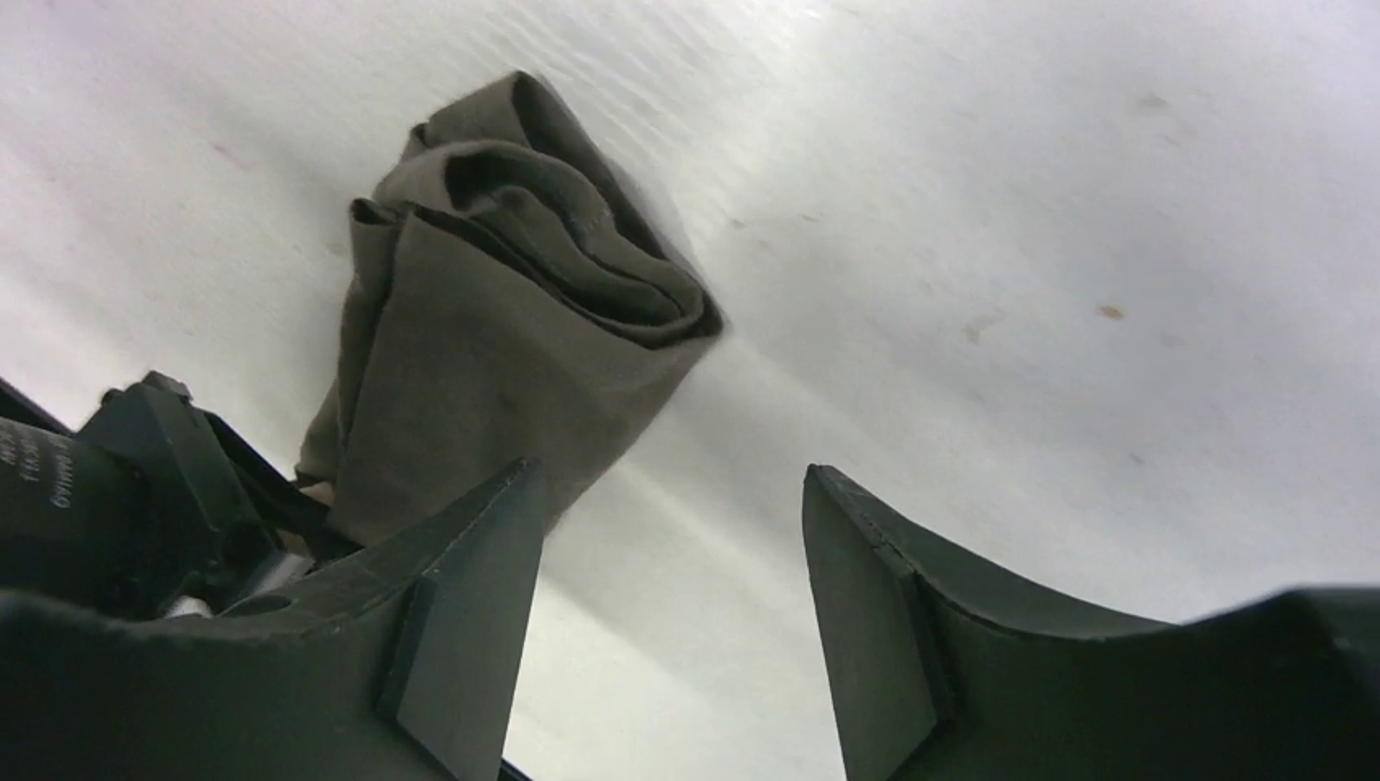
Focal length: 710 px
Q: The cloth located at <529, 326> — how wide is it in reality? Tell me briefly.
A: Maybe 10.3 cm.
Q: Estimate the distance between the camera and the cloth located at <529, 326>. Tell me briefly.
A: Roughly 19.5 cm from the viewpoint.
